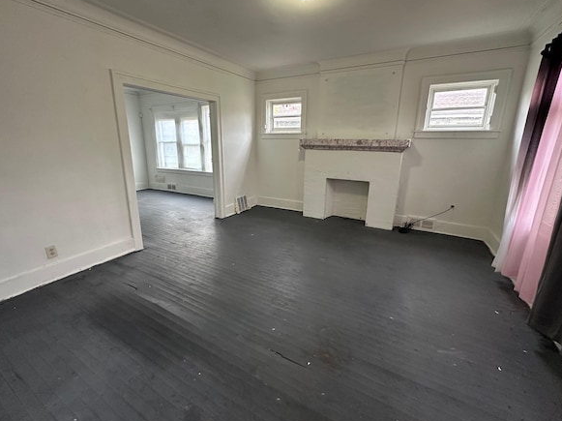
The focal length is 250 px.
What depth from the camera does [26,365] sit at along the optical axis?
151 cm

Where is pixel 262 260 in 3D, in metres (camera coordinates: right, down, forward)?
(-0.22, 0.58, 2.90)

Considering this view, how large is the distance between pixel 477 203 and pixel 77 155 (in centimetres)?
492

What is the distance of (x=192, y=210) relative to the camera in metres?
4.93

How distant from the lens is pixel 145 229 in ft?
12.4

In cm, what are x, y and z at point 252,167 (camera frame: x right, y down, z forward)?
(-58, -88, 502)

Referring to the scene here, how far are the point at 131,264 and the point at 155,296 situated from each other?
0.79m

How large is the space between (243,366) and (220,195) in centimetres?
314

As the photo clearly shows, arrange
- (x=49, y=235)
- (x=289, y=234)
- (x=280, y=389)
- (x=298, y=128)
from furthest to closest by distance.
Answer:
(x=298, y=128) → (x=289, y=234) → (x=49, y=235) → (x=280, y=389)

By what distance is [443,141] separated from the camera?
3.55 metres

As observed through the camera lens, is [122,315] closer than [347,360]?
No

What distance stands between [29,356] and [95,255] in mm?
1263

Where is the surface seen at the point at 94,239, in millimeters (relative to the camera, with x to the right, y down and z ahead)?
(-2038, 311, 2657)

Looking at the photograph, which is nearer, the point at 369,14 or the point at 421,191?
the point at 369,14

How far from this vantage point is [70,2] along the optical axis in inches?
83.6

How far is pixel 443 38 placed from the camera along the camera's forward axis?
10.1ft

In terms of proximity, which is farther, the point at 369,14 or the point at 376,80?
the point at 376,80

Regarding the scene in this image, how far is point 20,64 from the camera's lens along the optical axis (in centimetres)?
194

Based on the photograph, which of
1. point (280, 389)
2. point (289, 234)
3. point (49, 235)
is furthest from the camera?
point (289, 234)

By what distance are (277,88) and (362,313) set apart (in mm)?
4032

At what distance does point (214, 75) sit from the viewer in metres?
3.77

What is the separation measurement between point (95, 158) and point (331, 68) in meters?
3.58

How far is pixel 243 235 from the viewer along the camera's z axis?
3.63 meters
